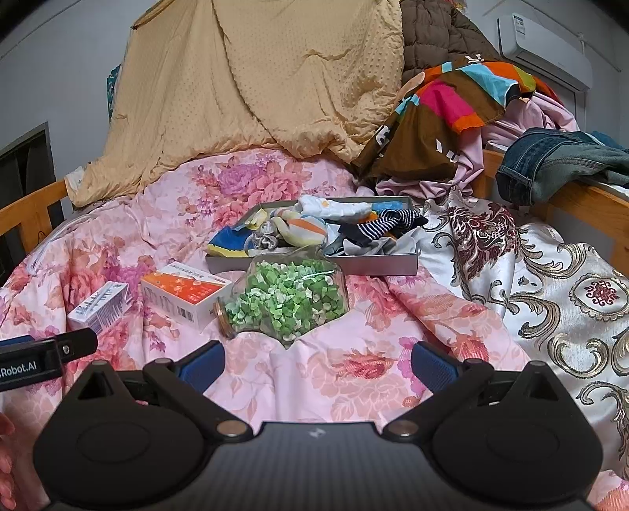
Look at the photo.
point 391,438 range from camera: 5 cm
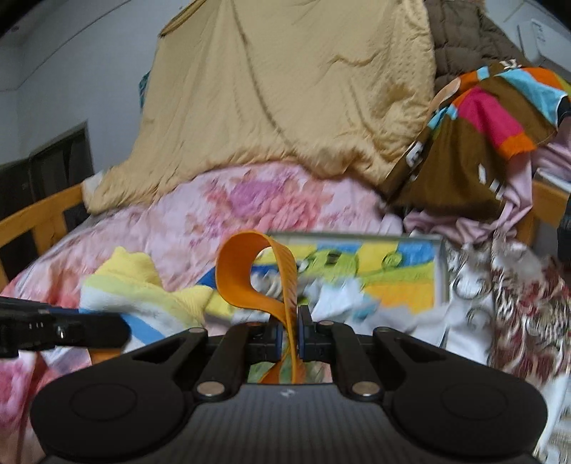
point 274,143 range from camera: 70 cm
